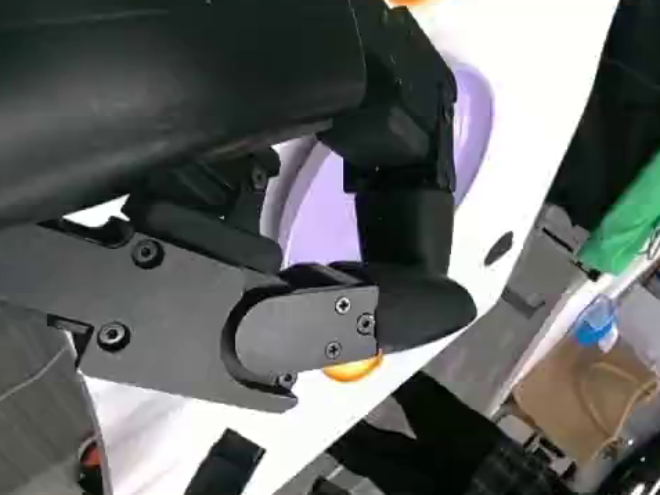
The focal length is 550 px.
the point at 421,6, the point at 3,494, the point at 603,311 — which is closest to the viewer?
the point at 421,6

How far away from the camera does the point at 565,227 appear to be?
91.6 cm

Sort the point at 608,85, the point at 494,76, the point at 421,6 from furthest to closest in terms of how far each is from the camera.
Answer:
the point at 608,85 → the point at 494,76 → the point at 421,6

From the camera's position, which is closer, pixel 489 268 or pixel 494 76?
pixel 494 76

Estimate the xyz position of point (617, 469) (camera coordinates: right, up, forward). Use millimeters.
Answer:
(2817, -2190, 5078)

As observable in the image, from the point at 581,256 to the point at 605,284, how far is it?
30.7cm

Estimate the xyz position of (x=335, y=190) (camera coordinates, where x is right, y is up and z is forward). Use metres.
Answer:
(0.004, 0.038, 0.360)

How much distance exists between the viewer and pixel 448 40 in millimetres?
347

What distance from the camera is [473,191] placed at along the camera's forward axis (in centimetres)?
52.9

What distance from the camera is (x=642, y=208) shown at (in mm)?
774

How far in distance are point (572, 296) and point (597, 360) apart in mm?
394

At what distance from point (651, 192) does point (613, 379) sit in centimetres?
67.9

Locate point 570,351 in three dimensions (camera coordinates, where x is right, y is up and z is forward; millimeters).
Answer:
(604, -264, 1320)

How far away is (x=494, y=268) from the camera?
75.9cm

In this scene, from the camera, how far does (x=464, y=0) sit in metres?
0.331

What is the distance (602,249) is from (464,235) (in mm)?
397

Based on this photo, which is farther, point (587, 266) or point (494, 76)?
point (587, 266)

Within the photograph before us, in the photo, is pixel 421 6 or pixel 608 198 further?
pixel 608 198

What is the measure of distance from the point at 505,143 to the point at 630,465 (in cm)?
558.4

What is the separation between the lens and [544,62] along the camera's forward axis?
18.07 inches

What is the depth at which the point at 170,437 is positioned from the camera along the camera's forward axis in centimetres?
40.8

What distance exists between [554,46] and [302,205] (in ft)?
0.952

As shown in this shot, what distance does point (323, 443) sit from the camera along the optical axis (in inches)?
27.30
